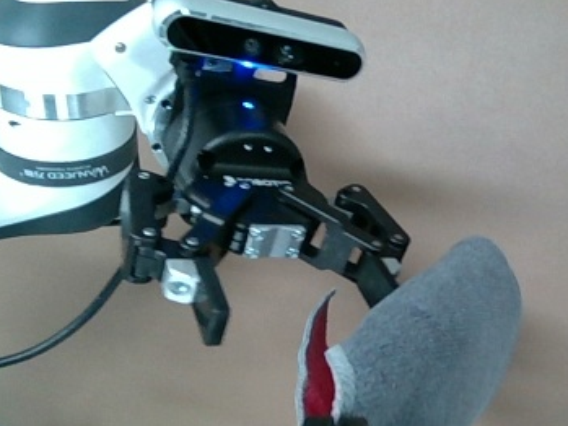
What's the distance to the spot at (x=152, y=384) from the camera position? Roughly is fine. Use a full sentence.
Along the camera's viewing axis, the spot at (x=152, y=384) is 739 mm out.
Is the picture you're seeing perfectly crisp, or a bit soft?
It's a bit soft and grainy, though the main shapes are still clear.
need distance the spot at (x=353, y=88) to the spot at (x=279, y=330)
Roughly is fine. Use a full sentence.
In the real scene, the spot at (x=353, y=88) and the spot at (x=279, y=330) are separated by 268 mm, point to point.
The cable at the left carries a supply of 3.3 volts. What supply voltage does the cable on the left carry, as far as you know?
It carries 3.3 volts.
How far off is the point near (x=417, y=363) from the spot at (x=152, y=384)? Roughly is fine. Use a full sentence.
A string stretched from the spot at (x=152, y=384) to the point near (x=417, y=363) would measure 608 mm.
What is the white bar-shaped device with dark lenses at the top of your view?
It's a camera mounted on a robot arm.
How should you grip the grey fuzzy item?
Gently, with a light squeeze
Check: the point near (x=417, y=363) nearer than 100 mm to camera? Yes or no?
No
